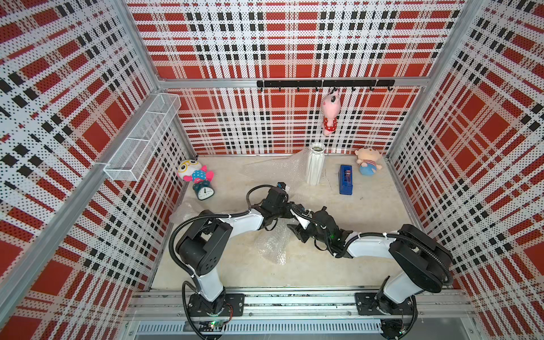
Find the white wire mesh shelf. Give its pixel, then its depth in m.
(135, 152), 0.729 m
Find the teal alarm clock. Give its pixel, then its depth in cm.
(204, 190), 101.5 cm
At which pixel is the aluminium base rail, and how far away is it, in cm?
(268, 312), 74.3 cm
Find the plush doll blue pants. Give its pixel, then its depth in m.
(368, 159), 1.143 m
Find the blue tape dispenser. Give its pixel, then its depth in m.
(346, 186), 1.022 m
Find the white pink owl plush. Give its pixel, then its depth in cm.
(190, 170), 107.9 cm
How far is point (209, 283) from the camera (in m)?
0.578
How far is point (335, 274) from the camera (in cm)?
83.0
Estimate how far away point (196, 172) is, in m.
1.083
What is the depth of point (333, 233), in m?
0.691
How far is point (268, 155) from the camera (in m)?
1.314
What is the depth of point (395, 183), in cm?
112.6
